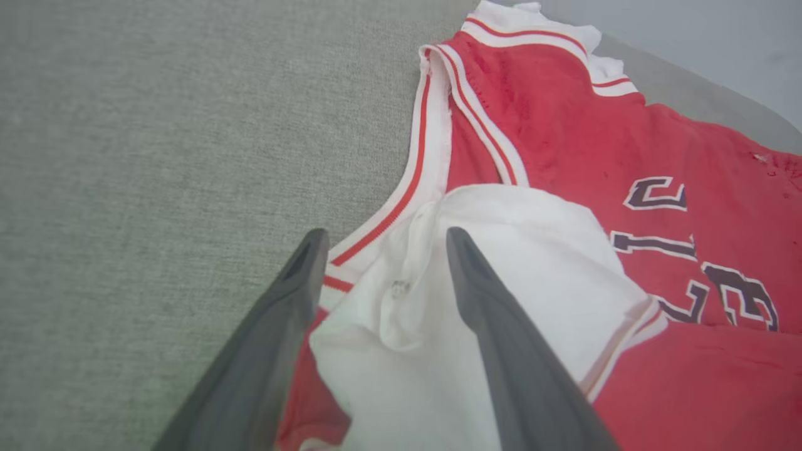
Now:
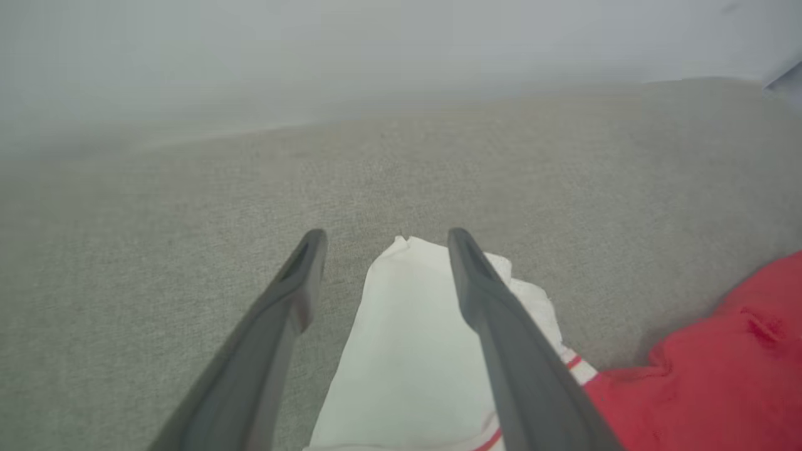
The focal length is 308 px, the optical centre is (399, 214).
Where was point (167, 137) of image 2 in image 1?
out of view
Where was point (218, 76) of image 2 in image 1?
out of view
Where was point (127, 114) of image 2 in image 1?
out of view
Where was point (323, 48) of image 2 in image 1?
out of view
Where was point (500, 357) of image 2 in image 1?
on the gripper
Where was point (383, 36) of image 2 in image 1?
out of view
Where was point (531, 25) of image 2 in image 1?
out of view
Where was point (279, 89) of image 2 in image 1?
out of view
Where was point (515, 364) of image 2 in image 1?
on the gripper
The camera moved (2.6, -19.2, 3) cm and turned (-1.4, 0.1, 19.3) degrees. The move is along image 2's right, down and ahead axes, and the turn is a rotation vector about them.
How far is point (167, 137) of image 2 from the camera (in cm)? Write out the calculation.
In image 1: out of view, so can't triangulate
Estimated depth ~ 42.0 cm
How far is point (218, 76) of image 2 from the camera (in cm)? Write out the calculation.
In image 1: out of view, so can't triangulate
Estimated depth ~ 36.7 cm
